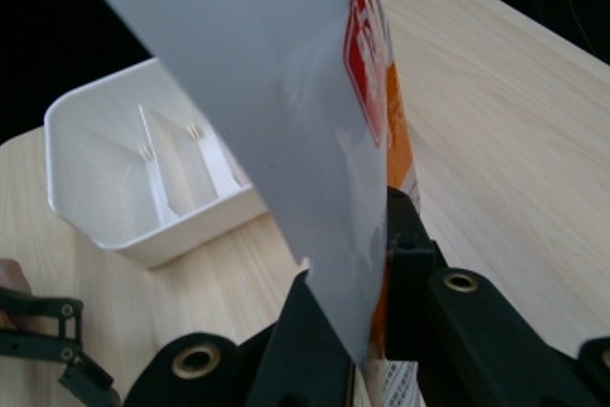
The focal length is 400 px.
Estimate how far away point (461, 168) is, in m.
0.34
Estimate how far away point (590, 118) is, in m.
0.35
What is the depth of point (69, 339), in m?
0.22
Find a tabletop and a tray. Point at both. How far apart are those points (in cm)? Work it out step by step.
Tabletop: pixel (537, 150), depth ~ 33.9 cm
Tray: pixel (124, 177), depth ~ 37.8 cm
Offset across the image ~ 37.2 cm
Depth offset = 37.8 - 33.9 = 3.9 cm
Total distance = sqrt(offset across the image**2 + depth offset**2) = sqrt(37.2**2 + 3.9**2) = 37.4 cm
